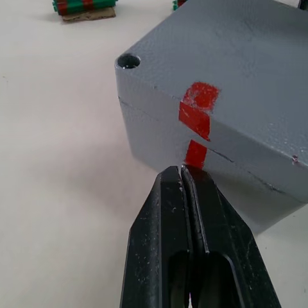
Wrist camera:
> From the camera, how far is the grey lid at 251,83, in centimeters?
Approximately 7.7 cm.
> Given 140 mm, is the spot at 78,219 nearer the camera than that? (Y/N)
Y.
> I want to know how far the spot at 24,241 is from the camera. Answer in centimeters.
Approximately 10.6 cm.
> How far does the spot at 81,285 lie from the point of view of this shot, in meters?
Approximately 0.097 m.
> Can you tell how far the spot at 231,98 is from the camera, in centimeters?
Approximately 7.3 cm.
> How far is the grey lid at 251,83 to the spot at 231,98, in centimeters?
Approximately 1.0 cm.
